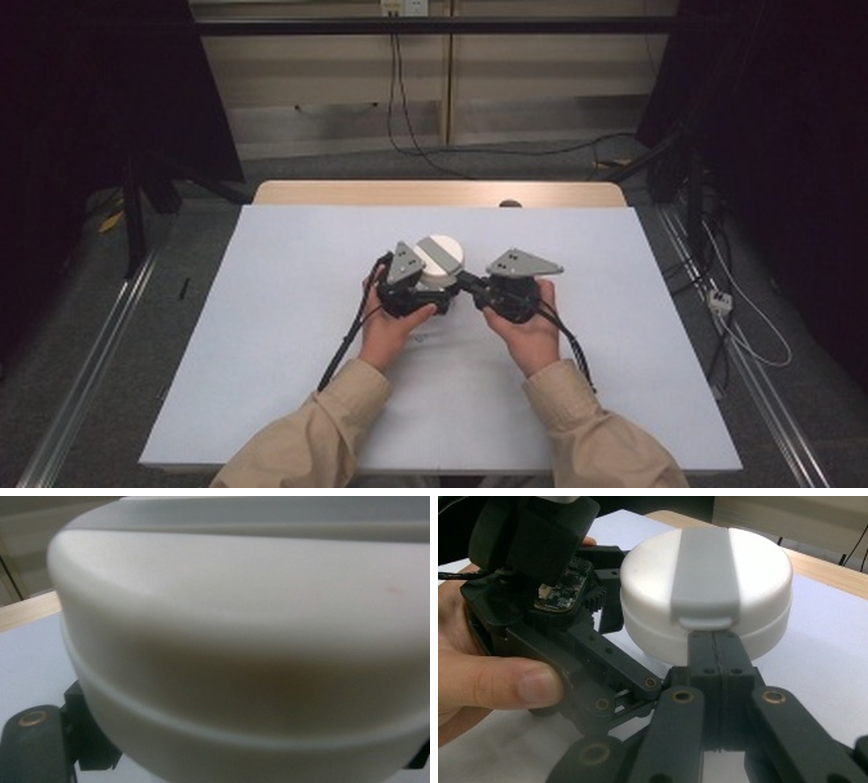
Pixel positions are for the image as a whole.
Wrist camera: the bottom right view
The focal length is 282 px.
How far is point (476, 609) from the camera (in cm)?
10.7
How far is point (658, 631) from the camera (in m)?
0.097
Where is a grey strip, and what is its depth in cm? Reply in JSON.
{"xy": [706, 570], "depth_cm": 10.7}
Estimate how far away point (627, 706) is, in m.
0.107
